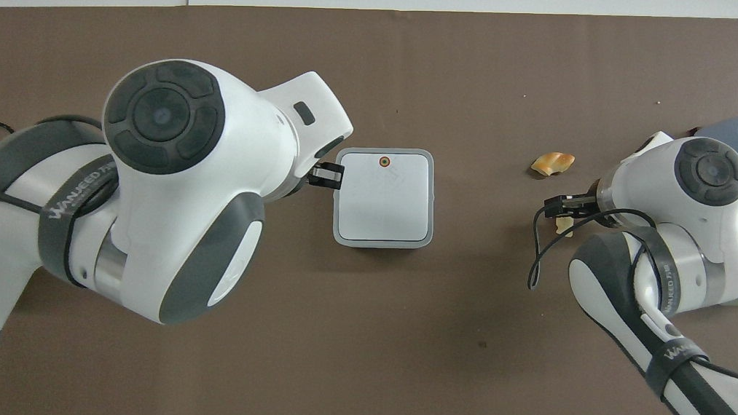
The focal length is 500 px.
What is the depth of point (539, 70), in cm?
92.3
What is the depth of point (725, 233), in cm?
49.2
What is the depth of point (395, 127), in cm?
89.9
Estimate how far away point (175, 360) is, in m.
0.829
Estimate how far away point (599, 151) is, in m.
0.895
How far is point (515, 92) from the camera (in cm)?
91.6
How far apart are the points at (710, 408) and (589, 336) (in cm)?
45.5
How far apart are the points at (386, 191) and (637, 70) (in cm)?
54.0
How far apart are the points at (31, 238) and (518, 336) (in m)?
0.717
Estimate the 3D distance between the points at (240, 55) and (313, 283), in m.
0.440
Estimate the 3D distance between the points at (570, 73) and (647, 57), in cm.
14.9
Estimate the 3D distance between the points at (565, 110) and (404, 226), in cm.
39.1
